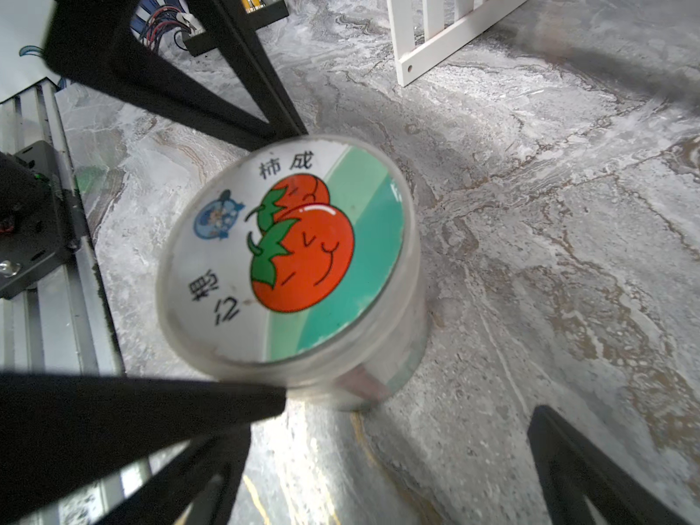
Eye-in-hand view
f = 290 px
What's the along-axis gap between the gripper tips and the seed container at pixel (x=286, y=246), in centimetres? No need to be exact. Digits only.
2
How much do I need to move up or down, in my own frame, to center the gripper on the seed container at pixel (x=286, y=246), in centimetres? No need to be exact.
up: 5
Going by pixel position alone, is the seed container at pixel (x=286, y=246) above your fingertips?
yes
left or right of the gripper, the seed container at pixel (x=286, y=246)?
left
